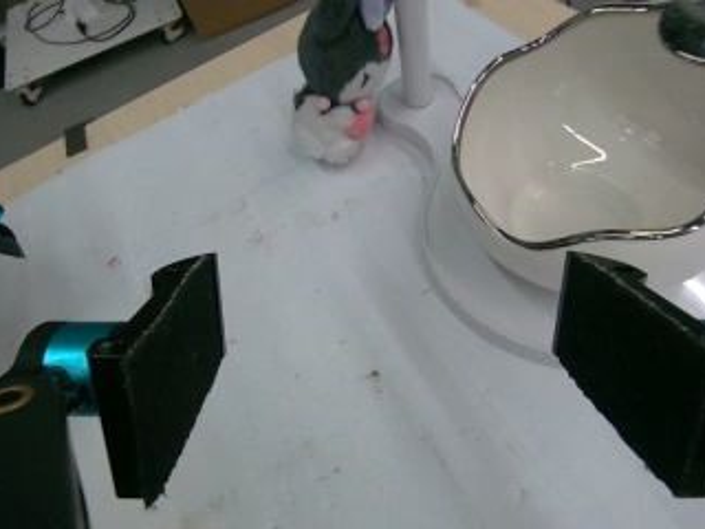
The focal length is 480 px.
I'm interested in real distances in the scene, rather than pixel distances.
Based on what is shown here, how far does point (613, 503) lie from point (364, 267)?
16.7cm

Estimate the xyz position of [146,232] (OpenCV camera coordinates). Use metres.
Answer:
(-0.150, -0.023, 0.342)

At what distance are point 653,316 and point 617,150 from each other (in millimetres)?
214

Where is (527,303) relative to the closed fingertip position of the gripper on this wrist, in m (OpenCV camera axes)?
(0.080, 0.010, 0.124)

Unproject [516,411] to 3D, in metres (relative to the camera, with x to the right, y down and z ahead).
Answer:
(0.079, 0.070, 0.231)

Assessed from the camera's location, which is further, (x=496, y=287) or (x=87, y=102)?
(x=87, y=102)

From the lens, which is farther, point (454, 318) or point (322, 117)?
point (322, 117)

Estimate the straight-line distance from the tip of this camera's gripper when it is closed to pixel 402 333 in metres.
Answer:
0.154

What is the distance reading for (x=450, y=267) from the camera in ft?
0.854

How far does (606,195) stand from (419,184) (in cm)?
10.9

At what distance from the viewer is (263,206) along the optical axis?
33.4cm

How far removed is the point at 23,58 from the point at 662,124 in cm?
210.2

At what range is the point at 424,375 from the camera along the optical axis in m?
0.248

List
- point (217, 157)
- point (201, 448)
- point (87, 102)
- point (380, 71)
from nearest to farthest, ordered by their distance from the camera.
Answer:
point (201, 448) < point (380, 71) < point (217, 157) < point (87, 102)

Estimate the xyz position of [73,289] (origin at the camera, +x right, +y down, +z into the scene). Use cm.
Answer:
(-19.5, 1.8, 32.6)

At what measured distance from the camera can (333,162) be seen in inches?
12.93

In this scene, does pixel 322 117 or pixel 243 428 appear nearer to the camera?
pixel 243 428

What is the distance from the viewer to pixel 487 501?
8.39 inches

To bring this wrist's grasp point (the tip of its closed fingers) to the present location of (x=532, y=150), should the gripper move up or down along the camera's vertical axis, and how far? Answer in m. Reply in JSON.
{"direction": "up", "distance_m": 0.072}

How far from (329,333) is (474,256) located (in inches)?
3.56

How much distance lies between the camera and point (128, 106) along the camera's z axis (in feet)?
1.533

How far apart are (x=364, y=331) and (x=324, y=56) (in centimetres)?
15.9

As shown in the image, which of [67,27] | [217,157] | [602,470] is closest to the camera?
[602,470]

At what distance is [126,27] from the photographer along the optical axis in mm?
1673

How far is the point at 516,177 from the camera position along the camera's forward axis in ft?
0.886

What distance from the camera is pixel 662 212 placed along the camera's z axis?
0.812ft

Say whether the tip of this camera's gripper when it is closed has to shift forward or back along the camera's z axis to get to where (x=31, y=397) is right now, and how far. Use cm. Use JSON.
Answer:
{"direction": "back", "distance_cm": 5.4}
